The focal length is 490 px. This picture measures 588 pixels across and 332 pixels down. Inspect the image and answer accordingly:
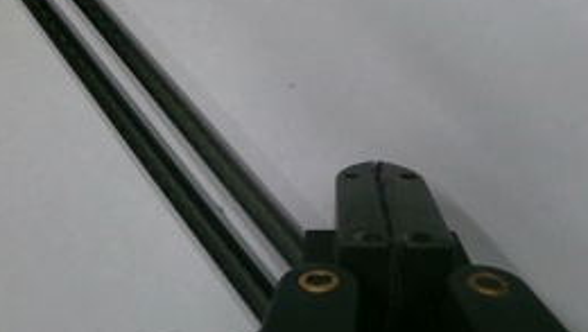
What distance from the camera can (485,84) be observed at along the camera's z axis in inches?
4.58

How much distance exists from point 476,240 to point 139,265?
0.075 m

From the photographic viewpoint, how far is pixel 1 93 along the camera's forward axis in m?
0.132

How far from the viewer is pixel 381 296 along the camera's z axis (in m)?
0.071

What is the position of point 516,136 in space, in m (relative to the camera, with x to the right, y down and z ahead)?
(0.052, -0.007, 0.111)

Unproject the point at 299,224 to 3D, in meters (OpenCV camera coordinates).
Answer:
(0.001, 0.012, 0.100)

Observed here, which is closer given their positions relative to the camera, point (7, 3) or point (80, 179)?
point (80, 179)

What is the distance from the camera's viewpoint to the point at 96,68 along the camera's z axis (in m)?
0.131

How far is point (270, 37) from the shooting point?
0.420 ft

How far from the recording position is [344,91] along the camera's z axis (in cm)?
12.0

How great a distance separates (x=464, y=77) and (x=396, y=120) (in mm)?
20

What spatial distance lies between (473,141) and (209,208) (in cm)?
6.2

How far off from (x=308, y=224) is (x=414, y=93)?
0.143 feet

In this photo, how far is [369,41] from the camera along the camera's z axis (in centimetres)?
12.4

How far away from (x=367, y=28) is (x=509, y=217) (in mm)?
58

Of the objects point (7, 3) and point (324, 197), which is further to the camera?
point (7, 3)

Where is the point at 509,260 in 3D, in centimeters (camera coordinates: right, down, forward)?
(4.6, 2.0, 10.3)

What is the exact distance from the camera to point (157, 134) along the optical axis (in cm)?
12.3

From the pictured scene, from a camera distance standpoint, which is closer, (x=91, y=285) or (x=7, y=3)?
(x=91, y=285)

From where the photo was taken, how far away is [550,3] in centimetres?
12.1
